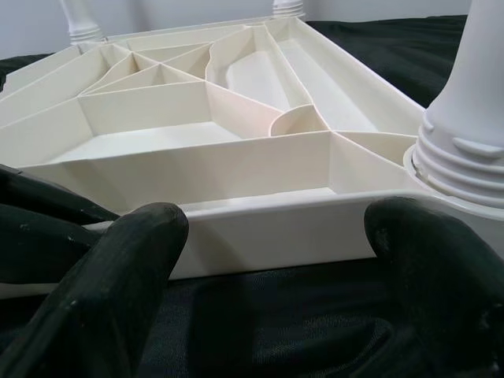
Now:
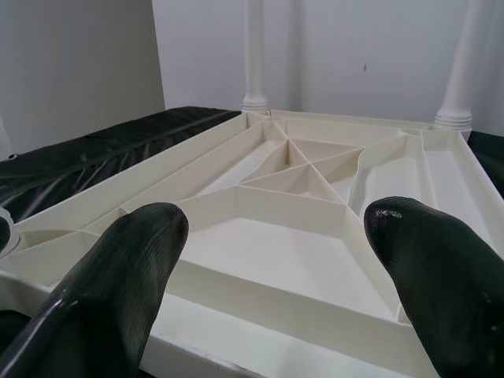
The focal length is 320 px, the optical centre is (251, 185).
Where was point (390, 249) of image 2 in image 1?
on the gripper
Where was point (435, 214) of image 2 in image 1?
on the gripper
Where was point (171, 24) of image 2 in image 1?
out of view
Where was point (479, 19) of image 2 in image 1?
out of view
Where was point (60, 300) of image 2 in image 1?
on the gripper
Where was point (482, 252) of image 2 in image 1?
on the gripper
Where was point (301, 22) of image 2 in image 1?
out of view
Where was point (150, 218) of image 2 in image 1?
on the gripper
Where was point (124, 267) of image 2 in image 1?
on the gripper
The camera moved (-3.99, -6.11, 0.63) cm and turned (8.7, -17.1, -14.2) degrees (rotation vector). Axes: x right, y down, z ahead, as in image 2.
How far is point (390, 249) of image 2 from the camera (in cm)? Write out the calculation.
Same point in image 1: it moves with the camera, so can't triangulate
Depth ~ 8.9 cm
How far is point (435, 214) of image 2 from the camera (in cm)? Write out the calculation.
Same point in image 1: it moves with the camera, so can't triangulate
Depth ~ 7.8 cm
